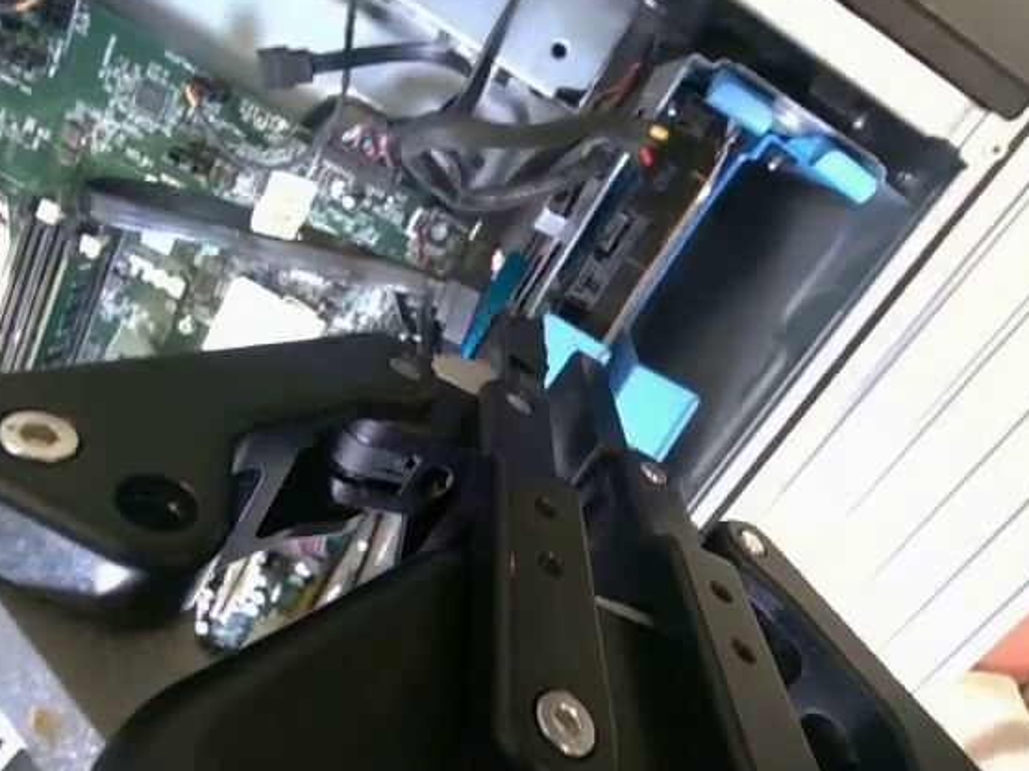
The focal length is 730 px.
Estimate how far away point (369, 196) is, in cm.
31.6
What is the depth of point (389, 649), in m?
0.071
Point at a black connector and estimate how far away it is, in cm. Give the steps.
Position in the image: (287, 69)
Edges: (260, 67), (313, 67)
Size in the image = 313 − 260 = 53 px
Real size ≈ 1.9 cm
Depth = focal length × real size / size in the image = 730 × 1.9 / 53 = 26.2 cm
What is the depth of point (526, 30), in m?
0.220
